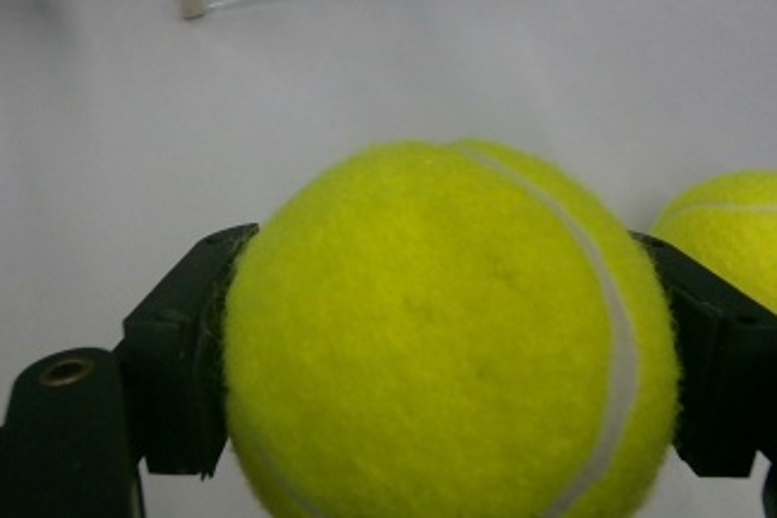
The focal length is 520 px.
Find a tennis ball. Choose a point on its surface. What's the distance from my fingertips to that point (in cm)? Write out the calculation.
Where the fingertips would meet: pixel (426, 269), depth: about 11.2 cm
Tennis ball: pixel (452, 370), depth: about 6.1 cm
Ahead = object depth - fingertip depth = 6.1 - 11.2 = -5.1 cm
Right of the fingertips: about -0.1 cm
Down from the fingertips: about 0.8 cm
Total distance = sqrt(ahead^2 + right^2 + down^2) = sqrt((-5.1)^2 + (-0.1)^2 + 0.8^2) = 5.2 cm
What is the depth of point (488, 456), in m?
0.059
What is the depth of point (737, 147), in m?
0.243
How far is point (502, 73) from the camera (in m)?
0.245
